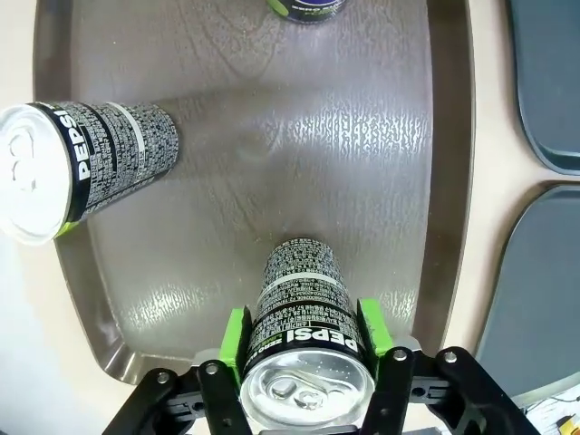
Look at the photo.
(1) How far away does the upright Pepsi can seen at (304, 299) sit from the point where this was shot? A rough figure will do.
Solution: about 15 centimetres
(2) Let me know the depth of the point at (319, 15). A rough figure will do.
Solution: about 16 centimetres
(3) ok so the point at (316, 371) and the point at (253, 162), which one is further away from the camera in this shot
Solution: the point at (253, 162)
(4) Please determine how far apart the point at (367, 348) and the upright Pepsi can seen at (304, 299) are. A rough figure will do.
Solution: about 4 centimetres
